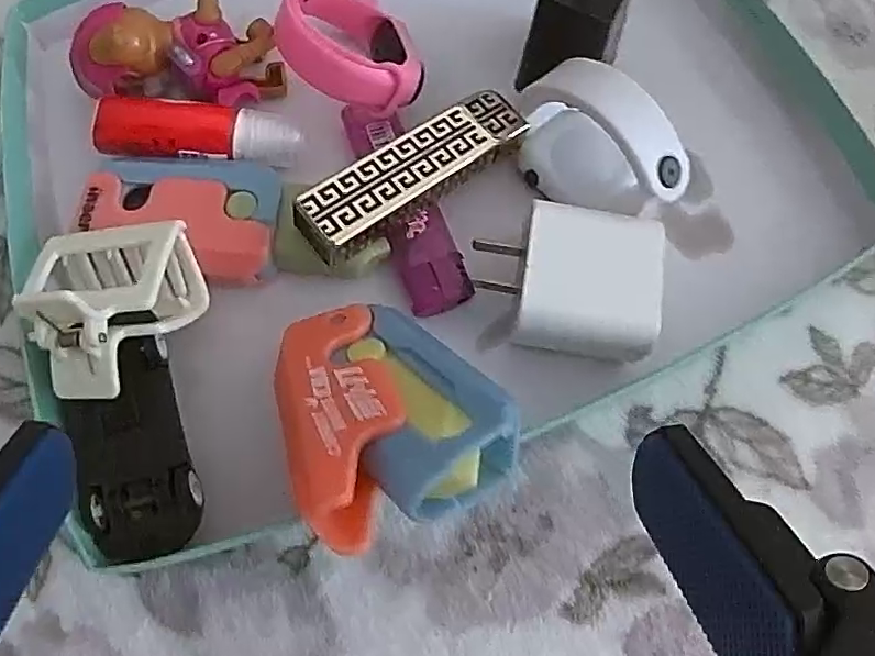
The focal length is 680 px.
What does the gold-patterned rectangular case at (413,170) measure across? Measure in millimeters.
Just about 21 mm.
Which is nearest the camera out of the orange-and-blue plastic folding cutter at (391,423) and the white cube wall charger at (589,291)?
The orange-and-blue plastic folding cutter is nearer the lens.
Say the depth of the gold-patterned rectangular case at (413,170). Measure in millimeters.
Roughly 203 mm from the viewpoint.
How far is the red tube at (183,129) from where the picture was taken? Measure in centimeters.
The camera is 22.2 cm from the red tube at (183,129).
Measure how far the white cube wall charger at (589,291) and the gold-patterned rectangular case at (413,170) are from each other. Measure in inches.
The distance is about 2.5 in.
